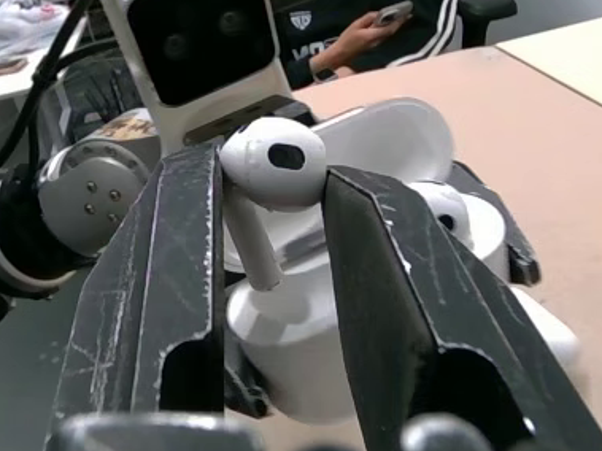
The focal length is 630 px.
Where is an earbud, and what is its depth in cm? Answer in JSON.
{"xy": [273, 161], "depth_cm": 9.8}
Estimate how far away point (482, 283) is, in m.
0.067
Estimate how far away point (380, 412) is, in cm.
7.2
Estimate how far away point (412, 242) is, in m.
0.072
